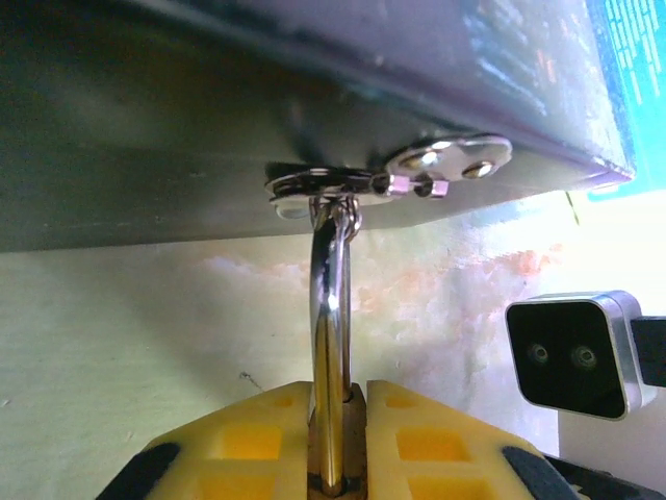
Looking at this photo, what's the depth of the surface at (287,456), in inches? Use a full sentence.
The depth of the surface at (287,456) is 2.4 inches.
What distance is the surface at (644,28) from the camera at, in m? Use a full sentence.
The surface at (644,28) is at a depth of 0.290 meters.
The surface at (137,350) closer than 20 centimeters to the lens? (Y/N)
Y
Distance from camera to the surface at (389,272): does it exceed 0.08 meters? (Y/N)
Y
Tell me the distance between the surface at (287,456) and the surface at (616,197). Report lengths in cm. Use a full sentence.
The segment joining the surface at (287,456) and the surface at (616,197) has a length of 42.1 centimeters.
